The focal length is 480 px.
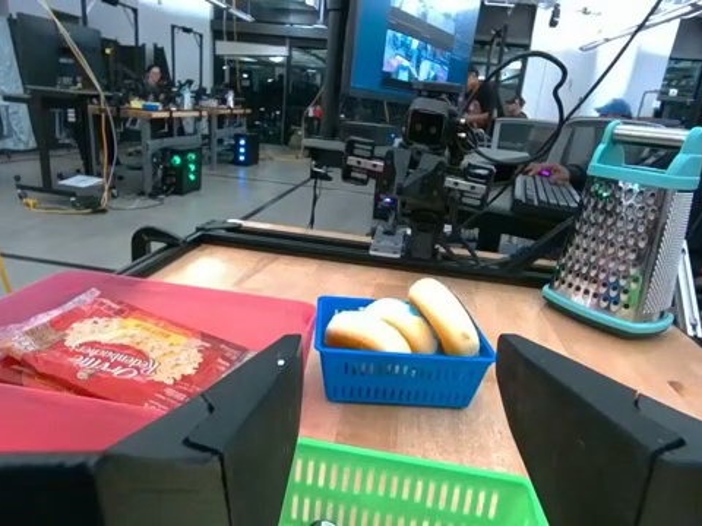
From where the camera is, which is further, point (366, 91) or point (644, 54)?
point (644, 54)

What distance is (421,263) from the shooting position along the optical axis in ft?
2.495

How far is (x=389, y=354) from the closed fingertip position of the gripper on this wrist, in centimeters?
28.0

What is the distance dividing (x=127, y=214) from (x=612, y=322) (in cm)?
393.3

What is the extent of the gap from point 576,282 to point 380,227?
332 mm

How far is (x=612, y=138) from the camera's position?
606 millimetres

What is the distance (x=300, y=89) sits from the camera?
5.124 meters

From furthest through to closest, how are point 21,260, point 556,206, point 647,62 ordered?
point 647,62 → point 21,260 → point 556,206

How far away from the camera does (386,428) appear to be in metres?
0.383

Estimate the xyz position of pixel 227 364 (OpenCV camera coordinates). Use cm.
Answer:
(-9.9, 8.1, 37.9)

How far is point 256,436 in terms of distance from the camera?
0.072 meters

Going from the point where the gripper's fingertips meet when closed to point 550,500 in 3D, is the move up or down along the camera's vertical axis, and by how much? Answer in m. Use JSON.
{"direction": "down", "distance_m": 0.022}

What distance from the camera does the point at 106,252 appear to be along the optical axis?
3.025 meters

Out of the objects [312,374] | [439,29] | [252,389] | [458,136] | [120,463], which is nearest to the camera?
[120,463]

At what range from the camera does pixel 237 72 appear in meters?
5.155

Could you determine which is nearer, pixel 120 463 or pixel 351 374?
pixel 120 463

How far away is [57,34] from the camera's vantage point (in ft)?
13.284

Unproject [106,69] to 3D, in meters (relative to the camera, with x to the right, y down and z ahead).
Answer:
(-2.136, -1.689, 4.128)

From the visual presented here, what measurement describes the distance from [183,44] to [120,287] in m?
5.275

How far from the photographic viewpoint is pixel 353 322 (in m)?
0.402

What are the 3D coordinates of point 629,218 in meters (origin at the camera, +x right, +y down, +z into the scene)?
(0.348, -0.056, 0.585)

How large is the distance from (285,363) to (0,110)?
5570 millimetres

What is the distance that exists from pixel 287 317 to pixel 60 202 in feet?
14.329

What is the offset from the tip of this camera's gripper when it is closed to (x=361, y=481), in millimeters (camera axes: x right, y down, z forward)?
(-5, 107, 163)

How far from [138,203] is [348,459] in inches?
171.95

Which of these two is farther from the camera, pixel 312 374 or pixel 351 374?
pixel 312 374

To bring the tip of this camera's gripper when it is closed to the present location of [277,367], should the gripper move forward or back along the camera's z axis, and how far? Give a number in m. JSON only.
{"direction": "back", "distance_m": 0.023}
